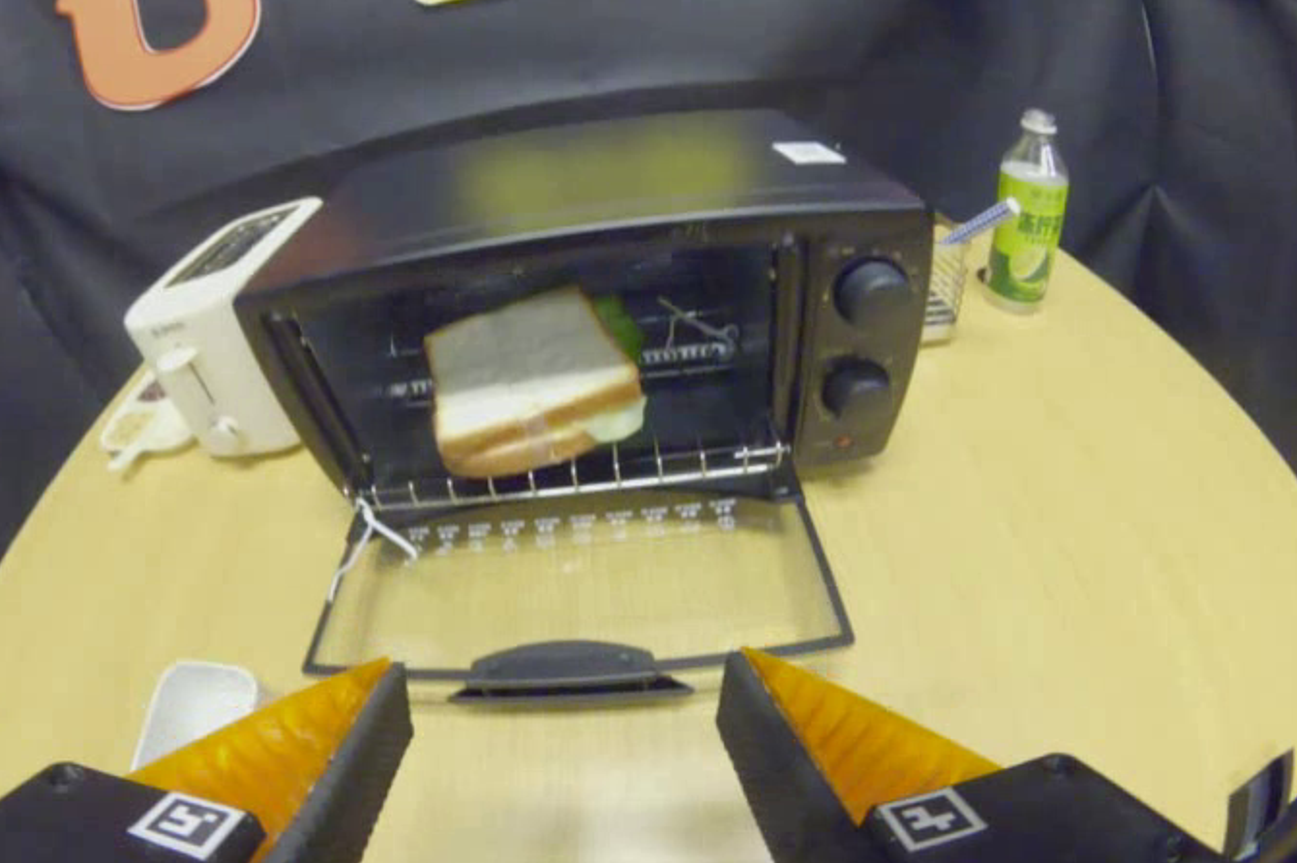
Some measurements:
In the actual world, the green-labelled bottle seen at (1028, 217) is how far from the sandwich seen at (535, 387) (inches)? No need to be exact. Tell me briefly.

Roughly 17 inches.

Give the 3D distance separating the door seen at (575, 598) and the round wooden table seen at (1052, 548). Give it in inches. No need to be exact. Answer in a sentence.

My estimate is 11 inches.

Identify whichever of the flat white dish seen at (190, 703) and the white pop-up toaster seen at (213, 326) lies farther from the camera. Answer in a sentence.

The more distant is the white pop-up toaster.

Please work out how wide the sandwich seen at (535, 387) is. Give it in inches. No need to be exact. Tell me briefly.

About 4 inches across.

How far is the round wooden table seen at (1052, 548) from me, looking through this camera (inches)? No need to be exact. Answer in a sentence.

The camera is 11 inches from the round wooden table seen at (1052, 548).

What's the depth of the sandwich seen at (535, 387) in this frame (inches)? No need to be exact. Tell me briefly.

12 inches from the camera.

